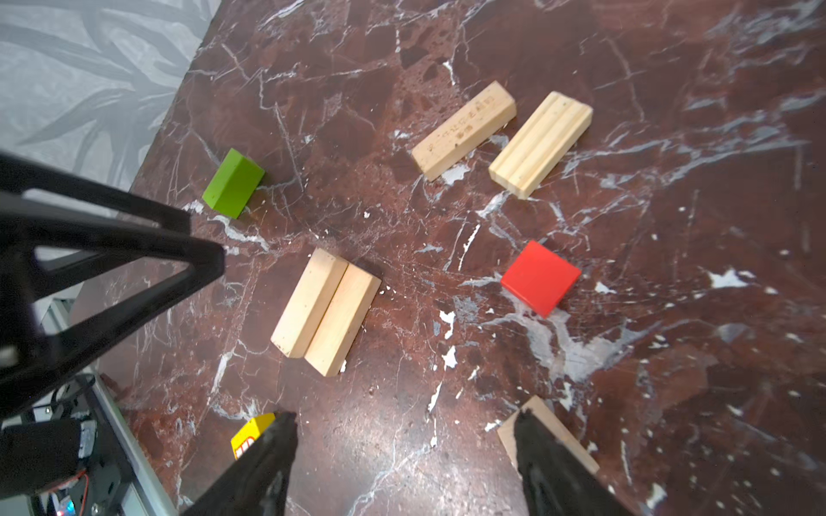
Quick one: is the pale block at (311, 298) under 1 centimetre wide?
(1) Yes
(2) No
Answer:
2
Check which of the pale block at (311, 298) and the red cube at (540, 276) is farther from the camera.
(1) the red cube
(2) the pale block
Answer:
2
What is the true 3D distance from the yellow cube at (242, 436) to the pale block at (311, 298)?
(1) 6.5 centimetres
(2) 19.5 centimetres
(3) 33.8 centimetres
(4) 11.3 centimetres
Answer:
4
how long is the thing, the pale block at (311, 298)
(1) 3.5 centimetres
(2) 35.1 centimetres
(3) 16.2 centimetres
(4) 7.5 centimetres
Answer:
4
